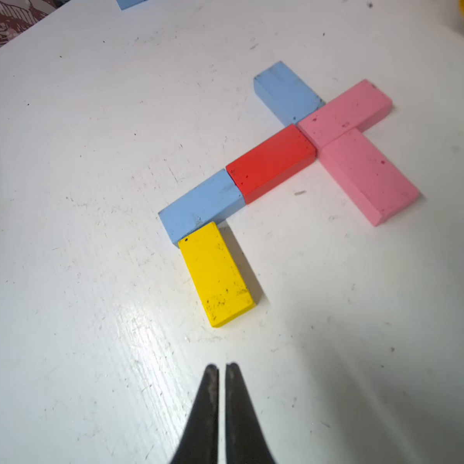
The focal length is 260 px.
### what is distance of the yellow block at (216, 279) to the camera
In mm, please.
about 169 millimeters

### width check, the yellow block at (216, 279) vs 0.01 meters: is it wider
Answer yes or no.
yes

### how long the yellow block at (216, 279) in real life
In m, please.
about 0.061 meters

